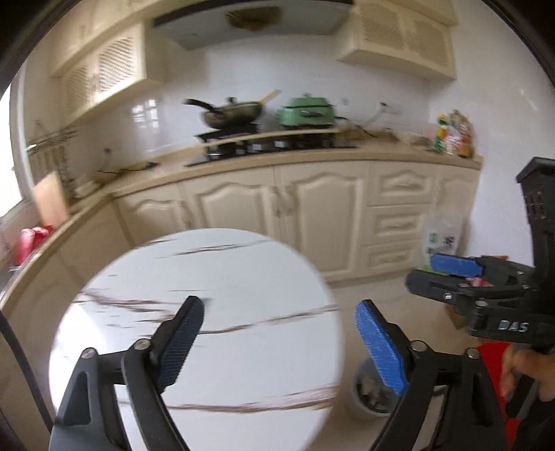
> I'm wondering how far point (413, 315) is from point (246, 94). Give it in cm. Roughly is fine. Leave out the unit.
170
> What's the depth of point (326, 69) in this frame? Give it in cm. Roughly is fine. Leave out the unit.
109
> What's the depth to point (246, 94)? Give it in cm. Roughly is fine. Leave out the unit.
117
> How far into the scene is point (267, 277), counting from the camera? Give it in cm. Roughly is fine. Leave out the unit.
41
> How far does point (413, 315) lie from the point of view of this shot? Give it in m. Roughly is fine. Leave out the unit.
1.04
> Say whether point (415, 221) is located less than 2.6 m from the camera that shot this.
Yes
